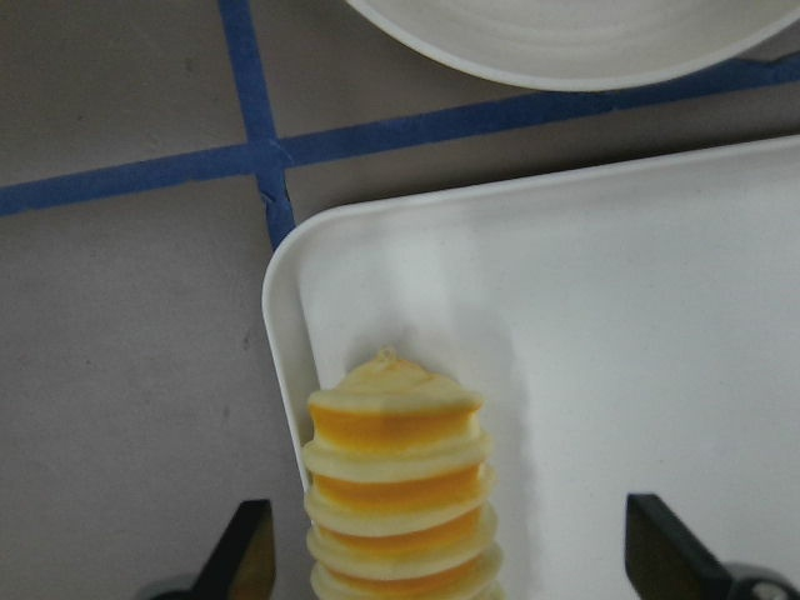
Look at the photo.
Query: Checking: how far is the plate at pixel (545, 44) from my camera right now? [centimetres] No need to be exact.
Result: 17 cm
Query: The plate at pixel (545, 44) right of the gripper? Write 1 for yes and 0 for no.
Result: 1
Query: Based on the wrist camera, what up or down move of the end effector aligns it with the plate at pixel (545, 44)? [centimetres] No need to be exact.
Result: Up 13 cm
